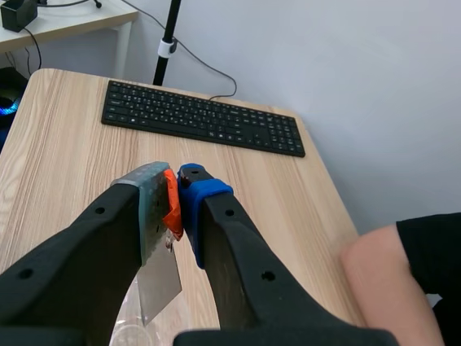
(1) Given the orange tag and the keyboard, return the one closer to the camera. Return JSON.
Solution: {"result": "orange tag"}
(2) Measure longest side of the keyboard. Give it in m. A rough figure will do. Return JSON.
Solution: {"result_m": 0.41}
